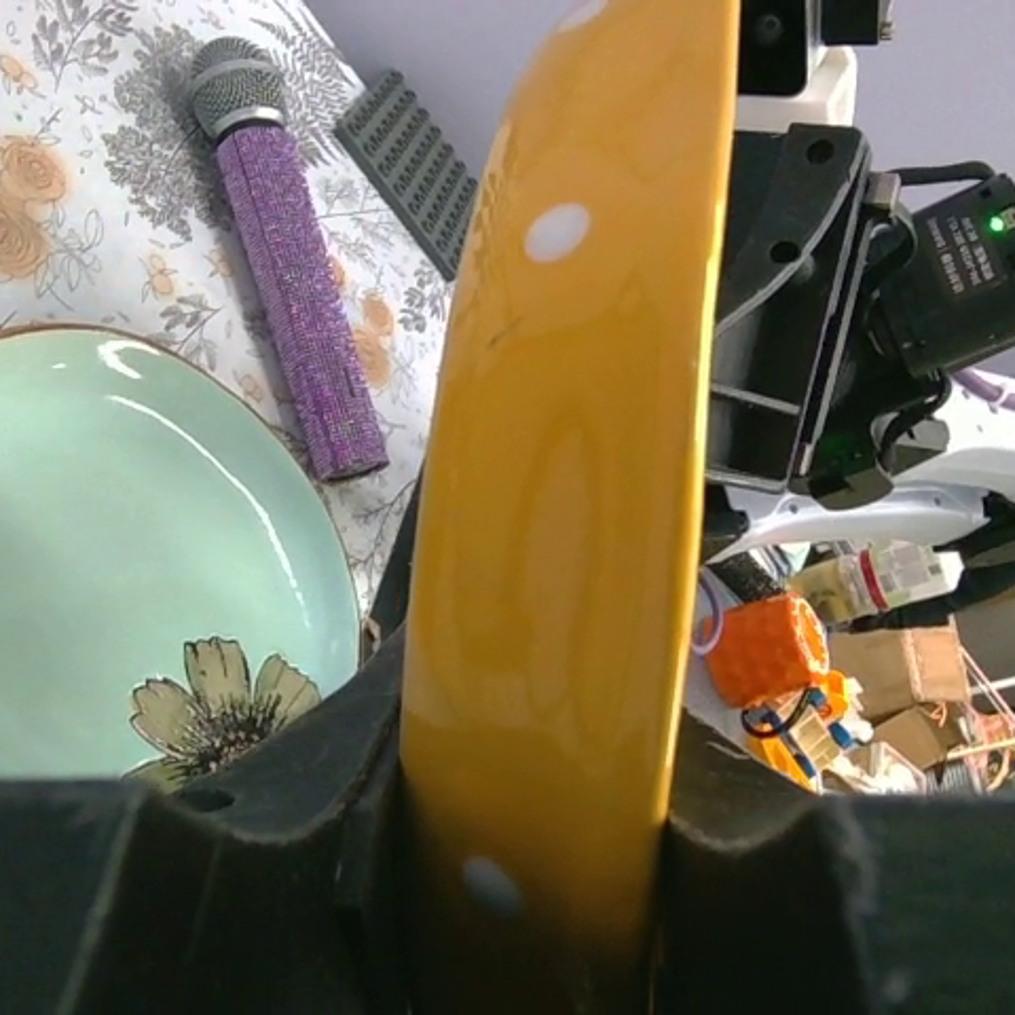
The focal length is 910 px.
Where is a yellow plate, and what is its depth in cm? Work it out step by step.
Position in the image: (565, 466)
Edges: (424, 489), (700, 518)
Size in the image = √((700 - 424)² + (518 - 489)²) = 278 px
Physical size ≈ 2.4 cm
Depth = focal length · physical size / size in the image = 910 · 2.4 / 278 = 7.9 cm
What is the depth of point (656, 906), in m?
0.071
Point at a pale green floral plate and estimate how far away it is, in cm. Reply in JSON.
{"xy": [98, 555], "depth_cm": 32.8}
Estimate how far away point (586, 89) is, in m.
0.083
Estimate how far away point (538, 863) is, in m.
0.078
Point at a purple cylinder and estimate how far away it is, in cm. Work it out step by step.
Position in the image: (259, 157)
Edges: (248, 125), (355, 475)
Size in the image = √((355 - 248)² + (475 - 125)²) = 366 px
Physical size ≈ 19.0 cm
Depth = focal length · physical size / size in the image = 910 · 19.0 / 366 = 47.2 cm
